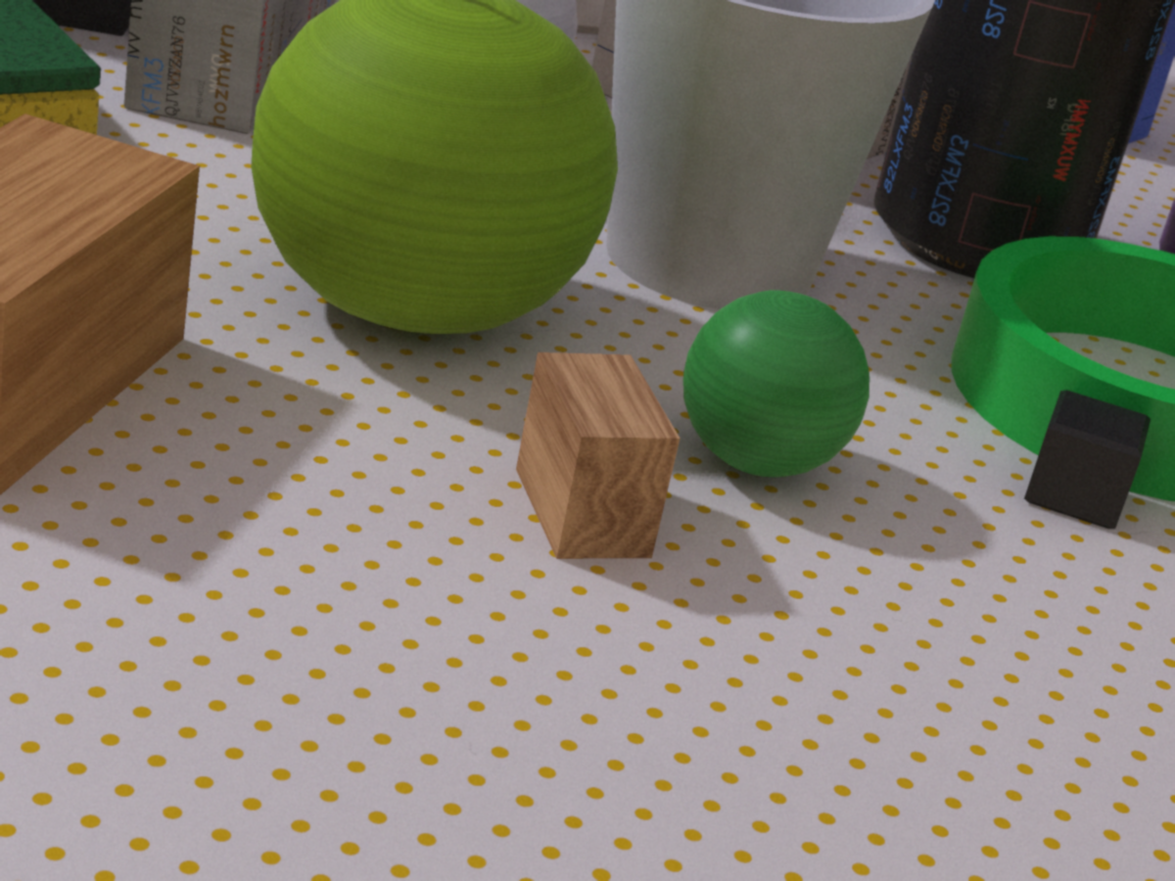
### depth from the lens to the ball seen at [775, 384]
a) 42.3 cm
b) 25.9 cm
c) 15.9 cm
a

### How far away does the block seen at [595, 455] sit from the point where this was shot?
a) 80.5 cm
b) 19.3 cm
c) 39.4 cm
c

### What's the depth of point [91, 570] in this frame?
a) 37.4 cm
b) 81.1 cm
a

